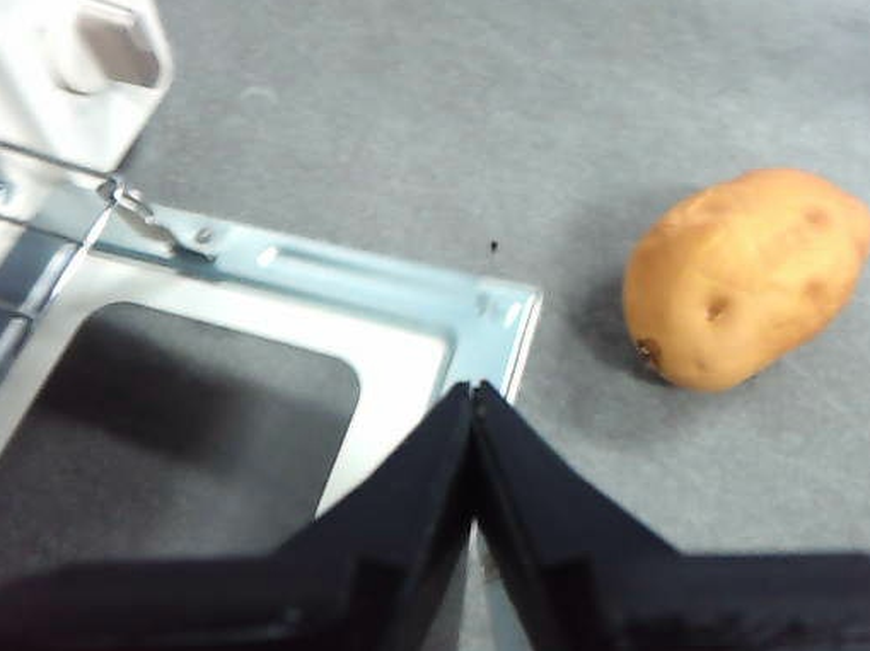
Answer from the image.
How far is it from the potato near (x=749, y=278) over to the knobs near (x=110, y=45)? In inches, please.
8.3 inches

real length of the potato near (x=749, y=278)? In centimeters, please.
9.2 centimeters

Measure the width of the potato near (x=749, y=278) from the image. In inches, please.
2.4 inches

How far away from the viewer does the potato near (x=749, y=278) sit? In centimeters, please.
24.4 centimeters

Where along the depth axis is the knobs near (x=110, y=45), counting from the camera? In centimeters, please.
23.7 centimeters

